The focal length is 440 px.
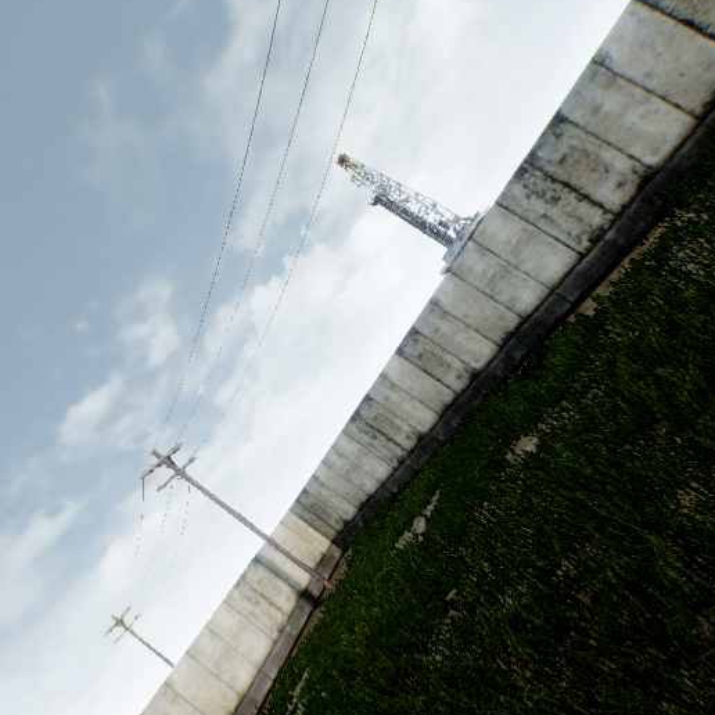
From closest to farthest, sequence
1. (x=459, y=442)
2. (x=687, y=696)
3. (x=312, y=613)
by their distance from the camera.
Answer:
(x=687, y=696) < (x=459, y=442) < (x=312, y=613)

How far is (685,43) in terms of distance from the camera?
10.7 m

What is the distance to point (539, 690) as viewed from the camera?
4.53m

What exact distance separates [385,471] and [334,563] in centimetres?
677

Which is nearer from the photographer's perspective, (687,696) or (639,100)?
(687,696)

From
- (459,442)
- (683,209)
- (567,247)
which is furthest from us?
(459,442)

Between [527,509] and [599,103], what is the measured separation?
33.4ft

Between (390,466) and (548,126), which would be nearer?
(548,126)

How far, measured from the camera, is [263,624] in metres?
18.9

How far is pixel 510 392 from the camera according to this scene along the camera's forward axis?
13106mm

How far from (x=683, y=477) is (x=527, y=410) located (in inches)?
228

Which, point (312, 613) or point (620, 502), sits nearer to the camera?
point (620, 502)

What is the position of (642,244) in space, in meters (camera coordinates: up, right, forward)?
(2.83, 7.20, 11.86)

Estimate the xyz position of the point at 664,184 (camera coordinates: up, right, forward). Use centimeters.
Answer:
(428, 765, 1180)

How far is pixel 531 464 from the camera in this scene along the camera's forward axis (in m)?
9.13

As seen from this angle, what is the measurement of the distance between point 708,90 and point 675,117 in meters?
0.69

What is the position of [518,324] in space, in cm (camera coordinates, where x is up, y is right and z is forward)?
(101, 516, 1467)

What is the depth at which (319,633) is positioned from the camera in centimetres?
1478

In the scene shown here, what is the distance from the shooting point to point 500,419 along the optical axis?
11.7m

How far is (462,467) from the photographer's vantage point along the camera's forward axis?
12.9 meters

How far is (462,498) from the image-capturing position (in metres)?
10.9

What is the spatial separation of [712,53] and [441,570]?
41.4 feet

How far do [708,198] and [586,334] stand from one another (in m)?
3.45
